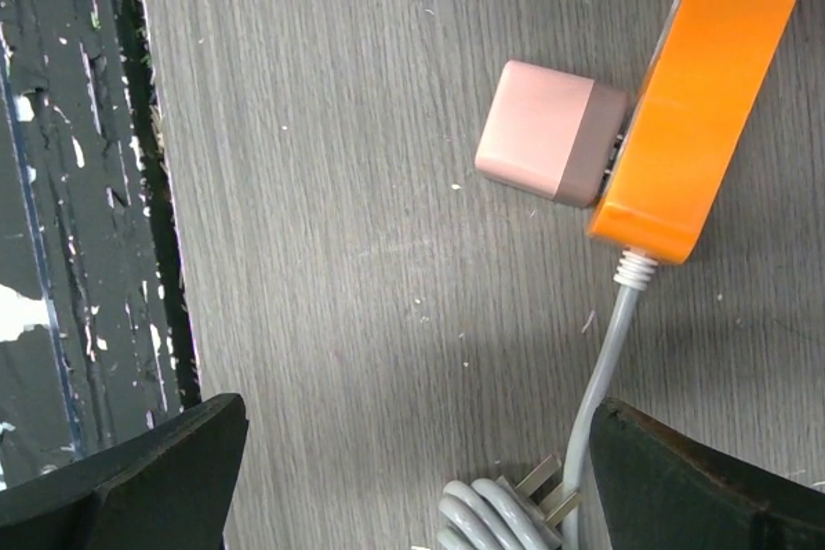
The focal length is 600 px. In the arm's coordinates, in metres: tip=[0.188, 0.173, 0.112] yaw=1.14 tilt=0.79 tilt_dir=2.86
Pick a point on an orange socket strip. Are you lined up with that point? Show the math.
Orange socket strip: at (713, 55)
Where the gripper would land, going straight down: (452, 356)
Offset right in the picture: about 0.083 m
Offset up in the picture: about 0.100 m
Picture right, in the arm's axes = (cos(yaw), sin(yaw)) = (cos(1.14), sin(1.14)) = (0.418, 0.909)
Picture up, in the arm's axes = (-sin(yaw), cos(yaw)) = (-0.909, 0.418)
Move = offset right * picture right + offset up * picture up = 0.083 * (0.418, 0.909) + 0.100 * (-0.909, 0.418) = (-0.056, 0.117) m
Goal = tip + move = (0.188, 0.173) + (-0.056, 0.117) = (0.132, 0.290) m
Distance to move = sqrt((-0.056)^2 + 0.117^2) = 0.130 m
Lined up (within 0.02 m)? 0.130 >= 0.02, so no
